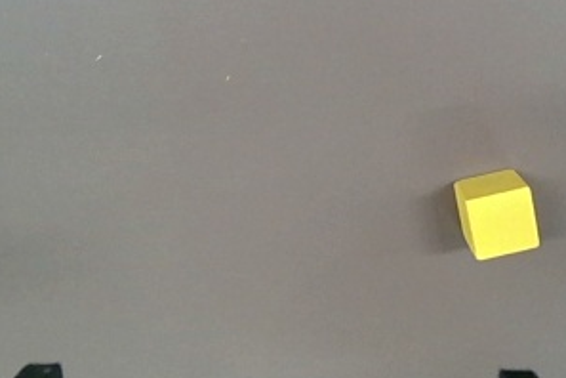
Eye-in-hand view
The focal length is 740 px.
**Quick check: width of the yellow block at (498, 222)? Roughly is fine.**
55 mm

